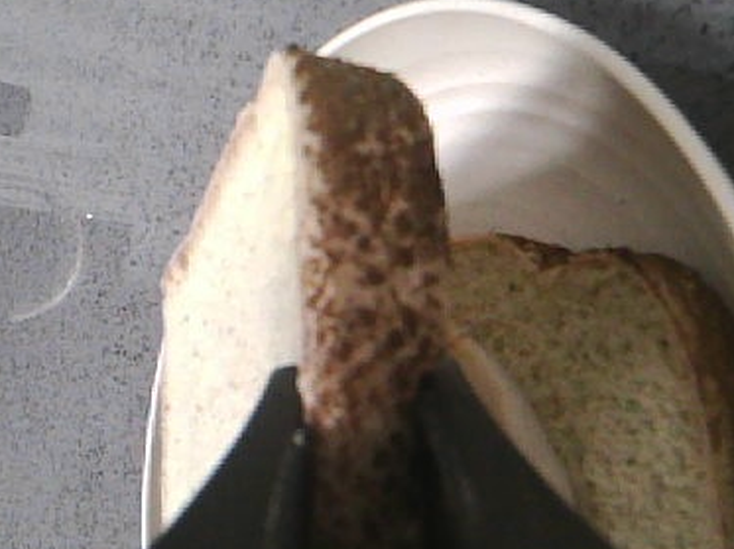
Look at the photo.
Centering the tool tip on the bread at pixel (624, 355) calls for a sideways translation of 3.9 centimeters right.
